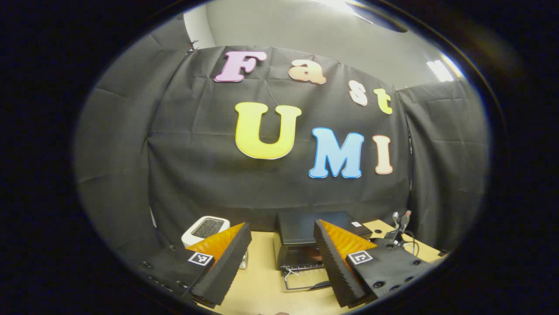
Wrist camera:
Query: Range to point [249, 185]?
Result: around 689 mm
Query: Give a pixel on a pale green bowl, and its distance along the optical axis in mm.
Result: can't see any pale green bowl
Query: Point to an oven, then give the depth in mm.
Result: [305, 230], 434 mm
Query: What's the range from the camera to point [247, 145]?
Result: around 688 mm
